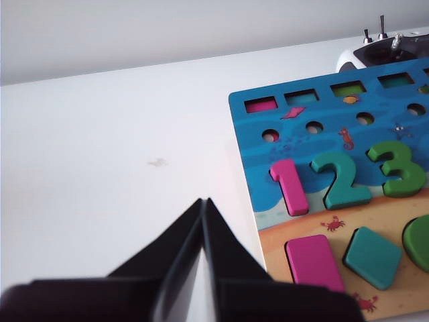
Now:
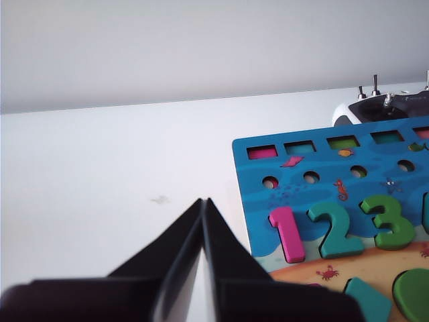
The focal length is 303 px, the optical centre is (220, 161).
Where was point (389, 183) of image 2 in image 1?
[398, 129]
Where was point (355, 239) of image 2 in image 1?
[362, 188]
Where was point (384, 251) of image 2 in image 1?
[393, 199]
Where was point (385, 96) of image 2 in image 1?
[393, 38]
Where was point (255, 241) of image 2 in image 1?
[256, 196]
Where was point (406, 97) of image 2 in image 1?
[416, 38]
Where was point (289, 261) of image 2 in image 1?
[292, 214]
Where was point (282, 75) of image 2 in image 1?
[282, 27]
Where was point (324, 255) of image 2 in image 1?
[329, 206]
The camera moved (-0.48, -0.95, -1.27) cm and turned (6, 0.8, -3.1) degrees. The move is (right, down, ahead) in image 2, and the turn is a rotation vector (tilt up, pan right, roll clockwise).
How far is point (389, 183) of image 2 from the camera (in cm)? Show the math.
In image 1: (398, 129)
Lens distortion: small
Corrected for the turn = (398, 129) rotated by (-6, -0.8, 3.1) degrees = (392, 170)
Shift in y = 170 - 183 = -13 px
Pixels from centre = 170 - 161 = 9 px
Depth = (focal length · move down - pixels from centre · move ahead) / shift = (303 · (-0.95) - 9 · (-1.27)) / (-13) = (-287.85 - (-11.43)) / (-13) = -276.42 / (-13) = 21.3 cm
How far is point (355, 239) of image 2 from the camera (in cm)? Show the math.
In image 1: (362, 188)
Lens distortion: small
Corrected for the turn = (362, 188) rotated by (-6, -0.8, 3.1) degrees = (357, 228)
Shift in y = 228 - 239 = -11 px
Pixels from centre = 228 - 161 = 67 px
Depth = (focal length · move down - pixels from centre · move ahead) / shift = (303 · (-0.95) - 67 · (-1.27)) / (-11) = (-287.85 - (-85.09)) / (-11) = -202.76 / (-11) = 18.4 cm
